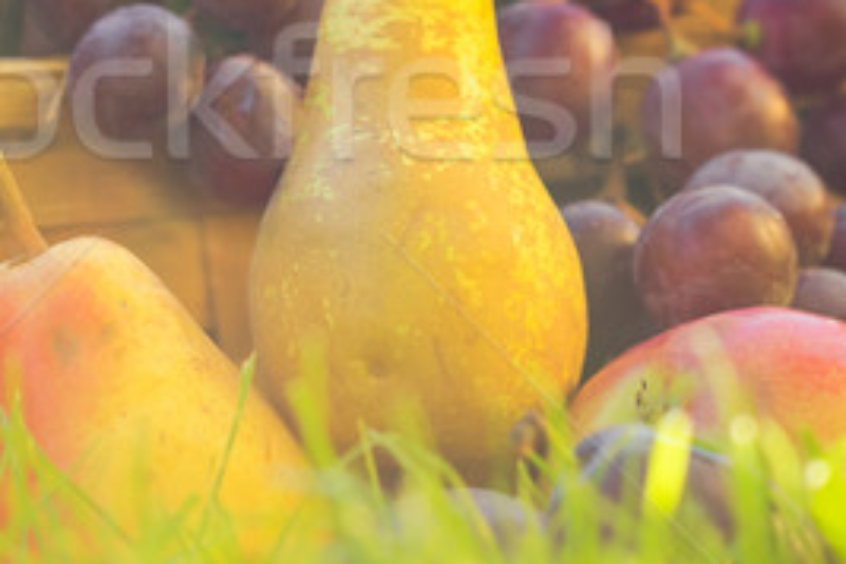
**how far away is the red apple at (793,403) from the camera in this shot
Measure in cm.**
The red apple at (793,403) is at a depth of 30.4 centimeters.

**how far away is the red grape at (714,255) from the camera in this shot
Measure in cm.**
The red grape at (714,255) is at a depth of 33.1 centimeters.

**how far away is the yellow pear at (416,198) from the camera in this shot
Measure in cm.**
The yellow pear at (416,198) is at a depth of 31.2 centimeters.

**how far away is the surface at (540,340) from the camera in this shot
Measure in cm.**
The surface at (540,340) is at a depth of 31.5 centimeters.

